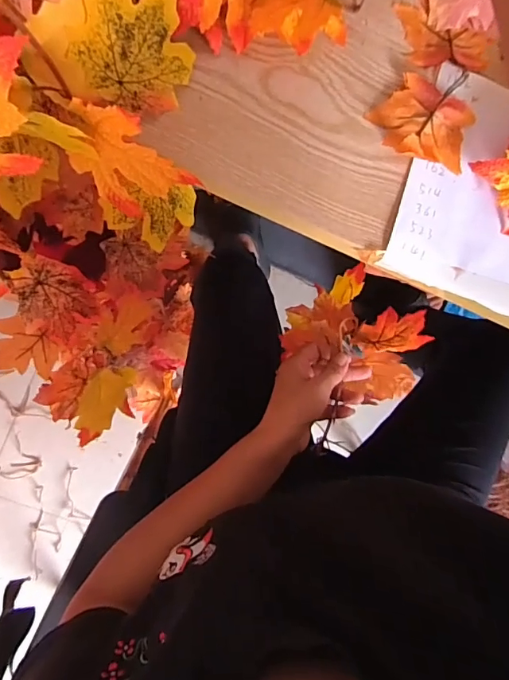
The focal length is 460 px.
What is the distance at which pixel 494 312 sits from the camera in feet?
1.320

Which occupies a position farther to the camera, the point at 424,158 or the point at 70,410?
the point at 70,410

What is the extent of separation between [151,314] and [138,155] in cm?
52.7

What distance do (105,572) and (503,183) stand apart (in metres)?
0.462

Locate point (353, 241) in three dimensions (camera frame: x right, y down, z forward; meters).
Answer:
(0.082, -0.081, 0.379)

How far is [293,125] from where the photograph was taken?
1.212 feet

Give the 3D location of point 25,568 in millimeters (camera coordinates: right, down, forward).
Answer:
(-541, 540, 1080)

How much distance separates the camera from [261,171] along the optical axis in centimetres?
36.8

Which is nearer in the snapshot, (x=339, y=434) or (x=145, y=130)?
(x=145, y=130)

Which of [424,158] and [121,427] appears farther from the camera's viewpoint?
[121,427]

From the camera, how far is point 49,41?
283 mm

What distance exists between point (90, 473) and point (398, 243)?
0.962m

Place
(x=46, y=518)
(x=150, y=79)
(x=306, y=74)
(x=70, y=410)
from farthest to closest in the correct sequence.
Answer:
1. (x=46, y=518)
2. (x=70, y=410)
3. (x=306, y=74)
4. (x=150, y=79)

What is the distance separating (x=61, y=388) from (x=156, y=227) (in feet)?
0.984

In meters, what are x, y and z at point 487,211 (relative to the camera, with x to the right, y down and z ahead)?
(0.201, -0.111, 0.394)

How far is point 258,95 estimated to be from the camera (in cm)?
36.9

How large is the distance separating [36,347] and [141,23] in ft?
1.168

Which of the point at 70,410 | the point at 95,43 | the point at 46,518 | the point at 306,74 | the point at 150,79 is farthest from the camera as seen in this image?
the point at 46,518

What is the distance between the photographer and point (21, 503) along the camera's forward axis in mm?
1077

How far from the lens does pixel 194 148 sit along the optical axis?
0.360 m

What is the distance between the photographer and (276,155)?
1.212 feet

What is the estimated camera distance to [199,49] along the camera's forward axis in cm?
35.4

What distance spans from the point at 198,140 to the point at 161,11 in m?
0.085
